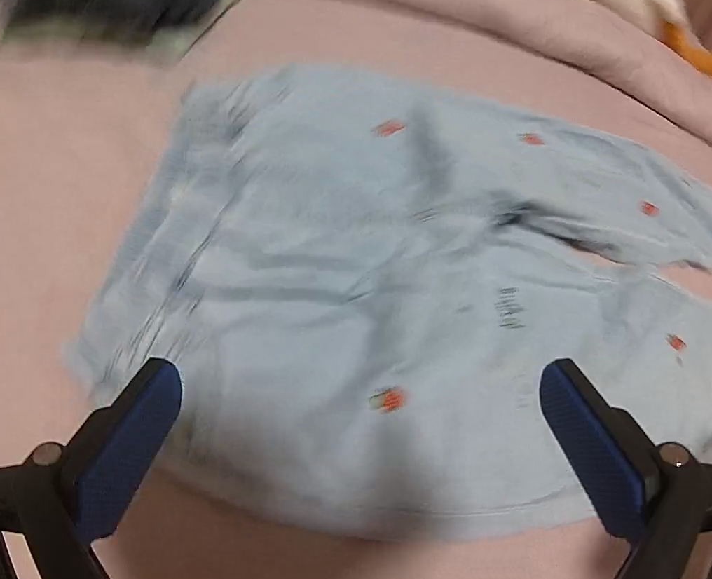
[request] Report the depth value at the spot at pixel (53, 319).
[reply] 7.6 inches
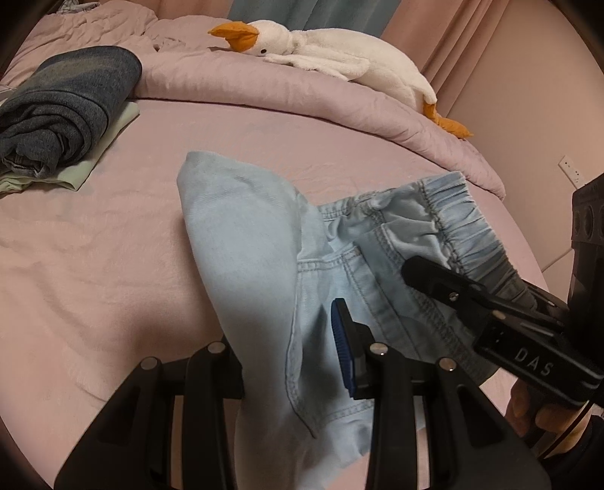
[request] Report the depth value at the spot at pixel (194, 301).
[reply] 5.5 inches
